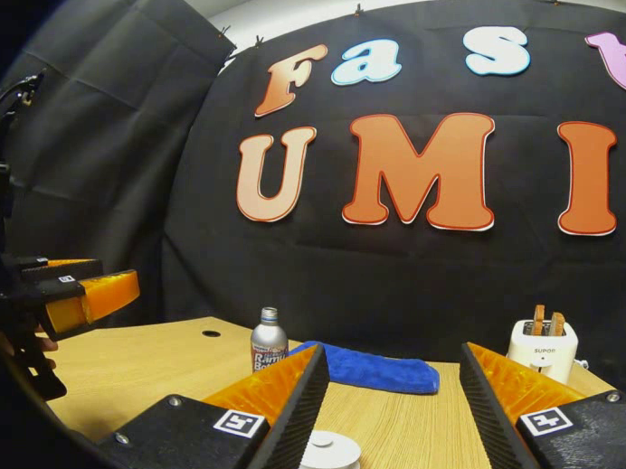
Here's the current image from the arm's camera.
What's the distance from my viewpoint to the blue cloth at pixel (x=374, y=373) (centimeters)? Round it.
54 cm
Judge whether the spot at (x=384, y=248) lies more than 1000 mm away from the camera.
no
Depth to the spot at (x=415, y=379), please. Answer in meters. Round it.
0.50 m
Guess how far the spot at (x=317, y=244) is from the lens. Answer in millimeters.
776 mm
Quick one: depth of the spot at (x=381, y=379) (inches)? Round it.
20 in
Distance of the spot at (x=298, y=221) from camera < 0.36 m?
no
